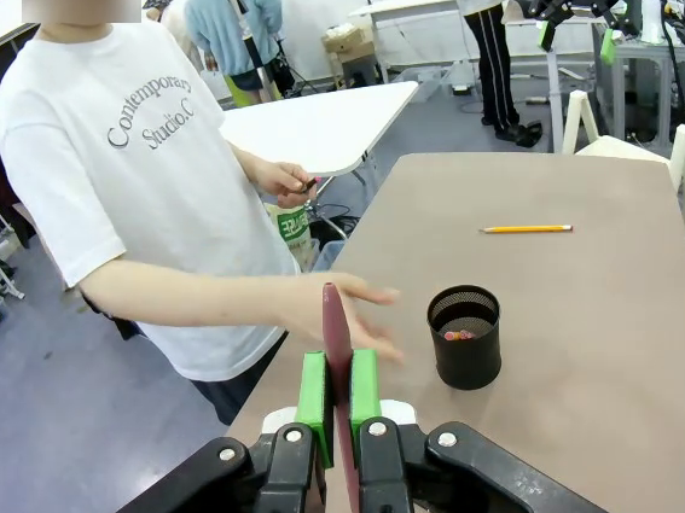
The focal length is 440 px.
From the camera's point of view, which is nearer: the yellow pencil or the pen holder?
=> The pen holder.
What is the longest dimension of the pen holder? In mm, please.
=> 125 mm.
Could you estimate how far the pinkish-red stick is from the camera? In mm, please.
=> 142 mm.
